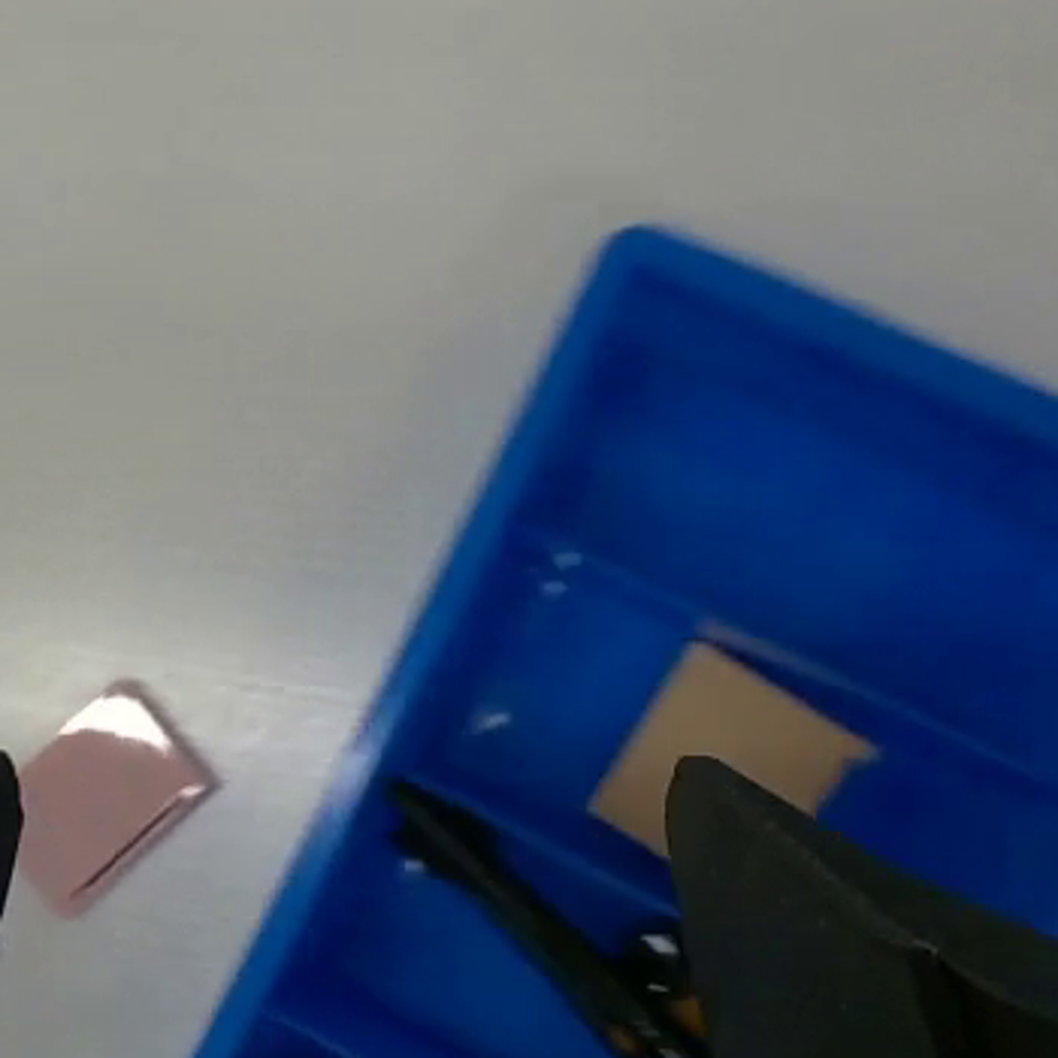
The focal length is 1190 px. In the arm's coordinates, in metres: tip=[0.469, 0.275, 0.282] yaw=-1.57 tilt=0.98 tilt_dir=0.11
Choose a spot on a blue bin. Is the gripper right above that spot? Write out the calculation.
Blue bin: pixel (999, 578)
Spot straight below the gripper: (498, 760)
Error right in the image ≈ 0.166 m
Error up in the image ≈ 0.060 m
Image right, in the arm's axes = (cos(yaw), sin(yaw)) = (cos(-1.57), sin(-1.57)) = (0.001, -1.000)
Image up, in the arm's axes = (-sin(yaw), cos(yaw)) = (1.000, 0.001)
Move = error right × image right + error up × image up = 0.166 × (0.001, -1.000) + 0.060 × (1.000, 0.001) = (0.060, -0.166) m
Target = tip + move = (0.469, 0.275) + (0.060, -0.166) = (0.529, 0.109) m
Length of the move = √(0.060² + (-0.166)²) = 0.177 m
Lined up (within 0.02 m)? 0.177 ≥ 0.02, so no
